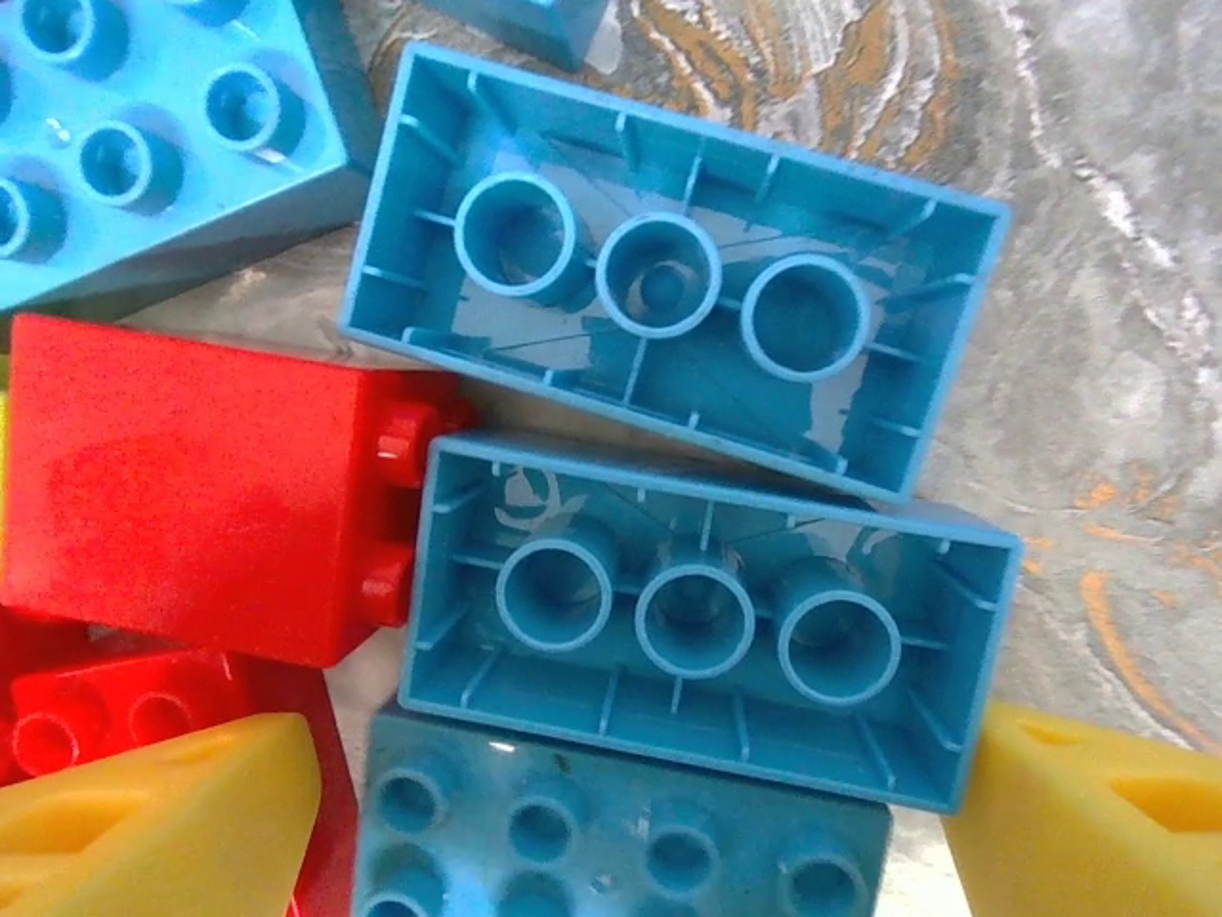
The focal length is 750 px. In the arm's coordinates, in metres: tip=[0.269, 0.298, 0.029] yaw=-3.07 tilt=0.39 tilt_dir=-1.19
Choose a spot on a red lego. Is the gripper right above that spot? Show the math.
Red lego: at (214, 495)
Spot straight below the gripper: (622, 741)
Gap right in the picture ~ -0.040 m
Gap up in the picture ~ 0.033 m
Picture right, in the arm's axes = (cos(yaw), sin(yaw)) = (cos(-3.07), sin(-3.07)) = (-0.997, -0.072)
Picture up, in the arm's axes = (-sin(yaw), cos(yaw)) = (0.072, -0.997)
Move = gap right * picture right + gap up * picture up = -0.040 * (-0.997, -0.072) + 0.033 * (0.072, -0.997) = (0.042, -0.030) m
Goal = tip + move = (0.269, 0.298) + (0.042, -0.030) = (0.311, 0.268) m
Length of the move = sqrt(0.042**2 + (-0.030)**2) = 0.052 m
Lined up (within 0.02 m)? 0.052 >= 0.02, so no
